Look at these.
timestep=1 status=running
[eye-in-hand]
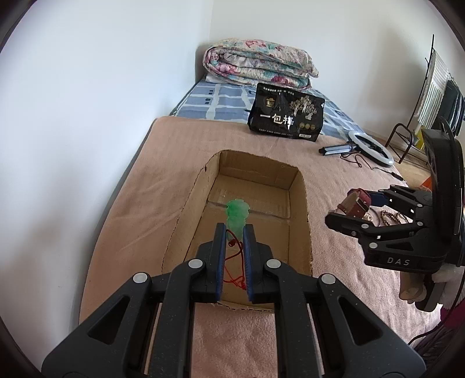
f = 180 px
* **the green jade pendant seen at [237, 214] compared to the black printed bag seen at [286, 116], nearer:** the green jade pendant
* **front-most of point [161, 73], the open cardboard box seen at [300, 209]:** the open cardboard box seen at [300, 209]
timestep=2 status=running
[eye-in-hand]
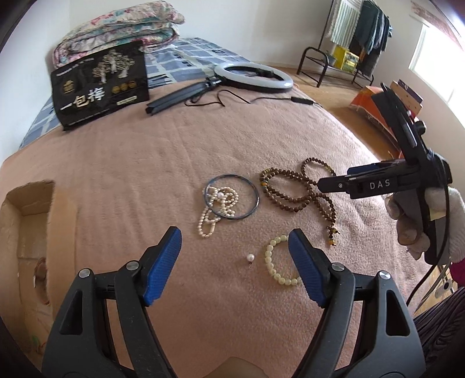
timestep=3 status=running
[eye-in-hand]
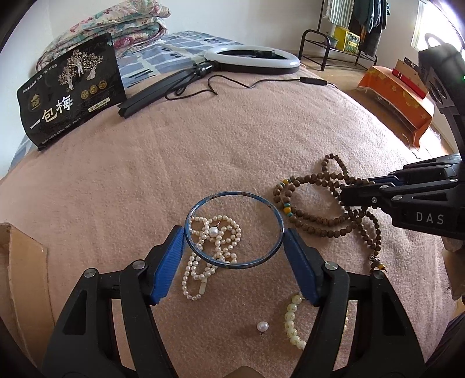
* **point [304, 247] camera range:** 90 millimeters
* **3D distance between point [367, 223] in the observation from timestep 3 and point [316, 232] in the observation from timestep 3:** 69 millimeters
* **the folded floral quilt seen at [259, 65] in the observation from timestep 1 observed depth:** 921 millimeters
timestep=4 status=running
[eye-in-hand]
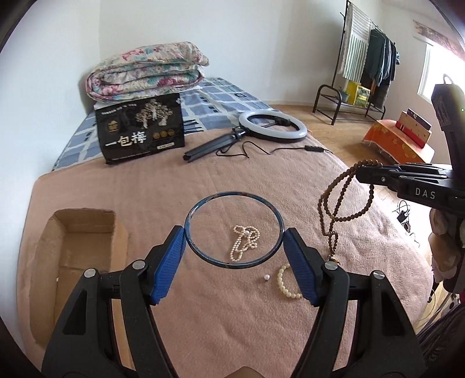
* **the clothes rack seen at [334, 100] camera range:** 1553 millimeters
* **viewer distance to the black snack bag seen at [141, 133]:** 408 millimeters
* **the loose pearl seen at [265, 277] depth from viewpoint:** 240 millimeters
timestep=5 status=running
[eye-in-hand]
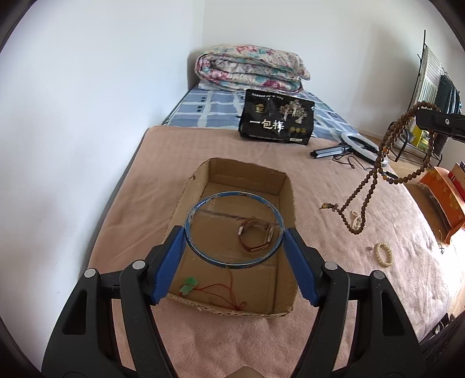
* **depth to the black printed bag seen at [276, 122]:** 512 millimeters
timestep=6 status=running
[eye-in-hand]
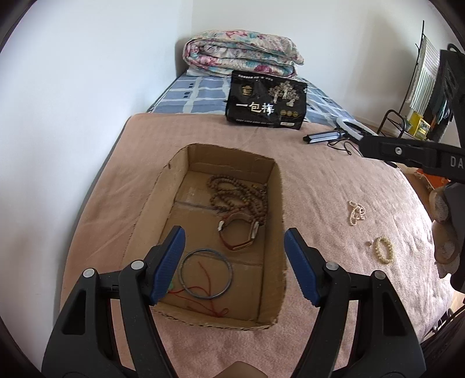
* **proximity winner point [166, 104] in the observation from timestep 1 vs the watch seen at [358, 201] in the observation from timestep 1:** the watch seen at [358, 201] in the observation from timestep 1
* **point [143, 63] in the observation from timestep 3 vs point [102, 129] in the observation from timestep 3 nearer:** point [102, 129] in the observation from timestep 3
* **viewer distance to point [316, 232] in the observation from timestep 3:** 140 millimeters
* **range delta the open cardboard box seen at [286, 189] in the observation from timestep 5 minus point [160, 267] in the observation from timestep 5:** 252 millimeters
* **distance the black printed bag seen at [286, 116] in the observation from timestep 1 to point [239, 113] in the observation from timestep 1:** 219 millimeters
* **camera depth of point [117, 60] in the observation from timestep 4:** 640 millimeters
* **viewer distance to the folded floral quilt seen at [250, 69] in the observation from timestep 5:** 943 millimeters
